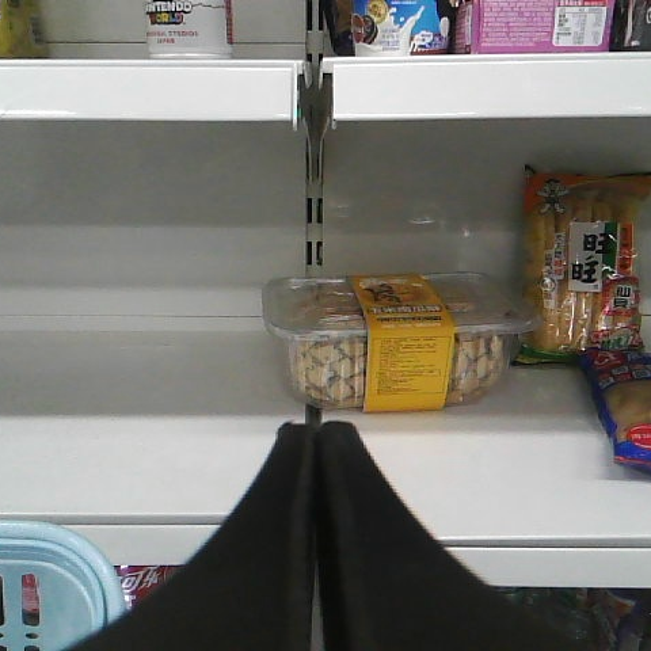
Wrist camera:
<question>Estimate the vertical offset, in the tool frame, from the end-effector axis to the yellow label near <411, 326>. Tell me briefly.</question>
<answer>Shift 5.7 inches down.</answer>
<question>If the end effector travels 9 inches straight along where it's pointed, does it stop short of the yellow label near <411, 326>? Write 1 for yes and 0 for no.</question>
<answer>1</answer>
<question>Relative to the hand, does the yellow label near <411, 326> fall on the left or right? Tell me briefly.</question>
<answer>Right, judging by the image.</answer>
